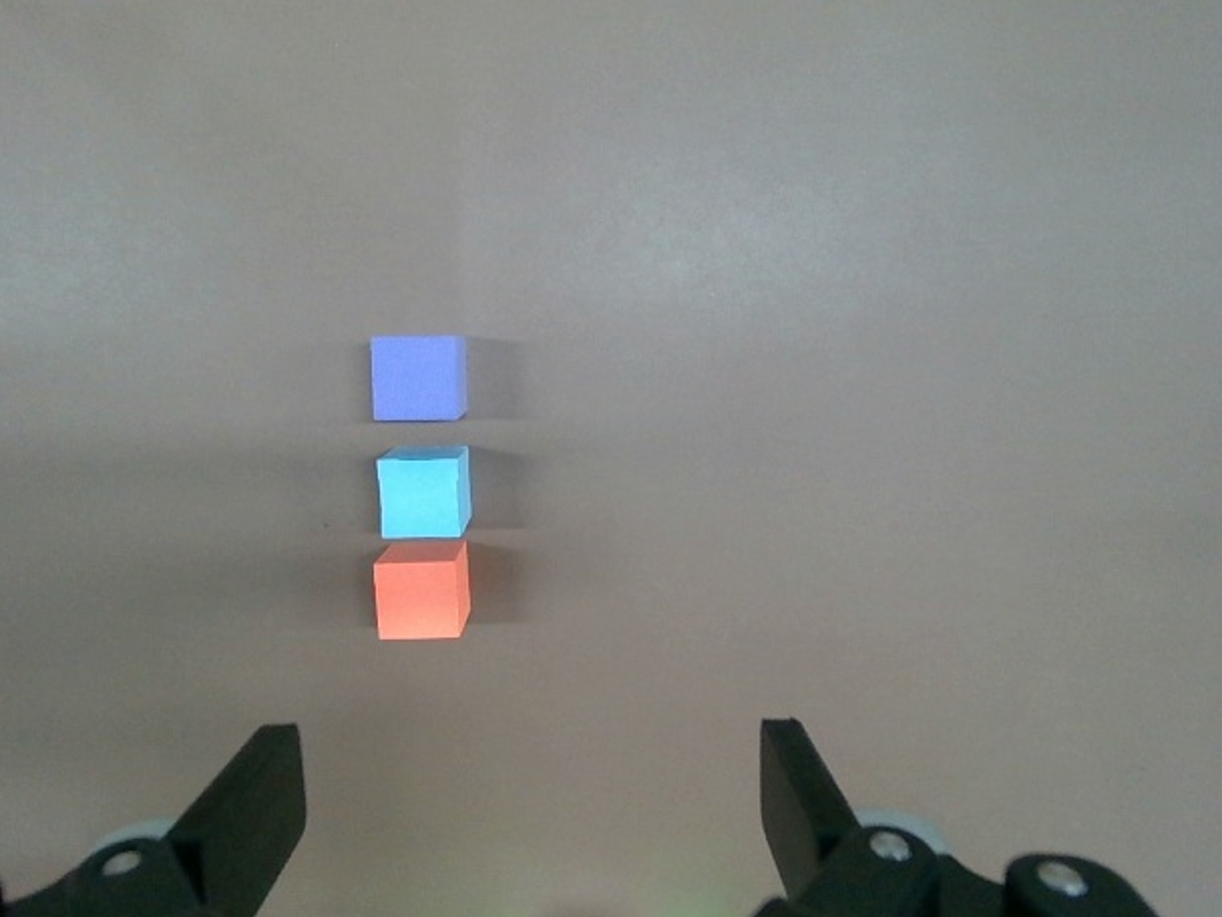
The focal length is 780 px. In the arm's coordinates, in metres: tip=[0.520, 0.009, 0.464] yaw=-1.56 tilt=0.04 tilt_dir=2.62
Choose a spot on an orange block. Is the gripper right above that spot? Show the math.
Orange block: pixel (421, 578)
Where the gripper would land: (576, 439)
Gap right in the image ≈ -0.116 m
Gap up in the image ≈ -0.096 m
Image right, in the arm's axes = (cos(yaw), sin(yaw)) = (cos(-1.56), sin(-1.56)) = (0.011, -1.000)
Image up, in the arm's axes = (-sin(yaw), cos(yaw)) = (1.000, 0.011)
Move = gap right · image right + gap up · image up = -0.116 · (0.011, -1.000) + (-0.096) · (1.000, 0.011) = (-0.097, 0.115) m
Target = tip + move = (0.520, 0.009) + (-0.097, 0.115) = (0.423, 0.124) m
Length of the move = √((-0.097)² + 0.115²) = 0.150 m
Lined up (within 0.02 m)? 0.150 ≥ 0.02, so no
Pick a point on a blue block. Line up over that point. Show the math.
Blue block: pixel (425, 483)
Where the gripper would land: (576, 439)
Gap right in the image ≈ -0.109 m
Gap up in the image ≈ -0.024 m
Image right, in the arm's axes = (cos(yaw), sin(yaw)) = (cos(-1.56), sin(-1.56)) = (0.011, -1.000)
Image up, in the arm's axes = (-sin(yaw), cos(yaw)) = (1.000, 0.011)
Move = gap right · image right + gap up · image up = -0.109 · (0.011, -1.000) + (-0.024) · (1.000, 0.011) = (-0.025, 0.109) m
Target = tip + move = (0.520, 0.009) + (-0.025, 0.109) = (0.495, 0.118) m
Length of the move = √((-0.025)² + 0.109²) = 0.112 m
Already lined up (within 0.02 m)? 0.112 ≥ 0.02, so no
